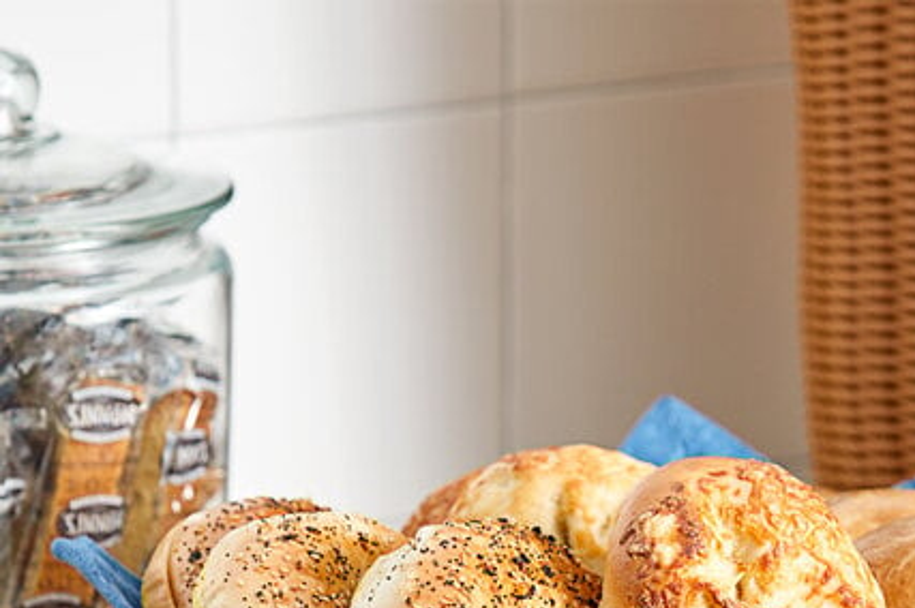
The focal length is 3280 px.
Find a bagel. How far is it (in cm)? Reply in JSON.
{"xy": [736, 581], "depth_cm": 112.5}
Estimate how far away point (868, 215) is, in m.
1.524
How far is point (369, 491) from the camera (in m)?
1.608
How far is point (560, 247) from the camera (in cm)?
167.4
